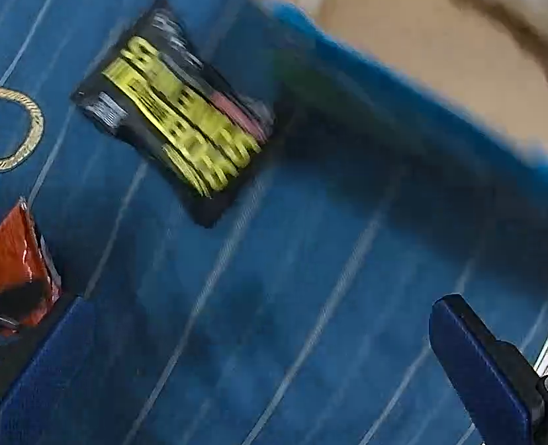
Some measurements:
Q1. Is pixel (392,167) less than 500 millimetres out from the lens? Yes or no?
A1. Yes.

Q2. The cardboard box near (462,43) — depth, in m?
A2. 0.202

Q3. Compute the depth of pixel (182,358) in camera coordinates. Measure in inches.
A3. 8.9

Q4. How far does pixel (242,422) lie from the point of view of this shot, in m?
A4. 0.228

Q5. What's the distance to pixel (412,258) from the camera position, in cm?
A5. 21.7

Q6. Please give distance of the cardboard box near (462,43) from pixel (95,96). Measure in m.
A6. 0.217

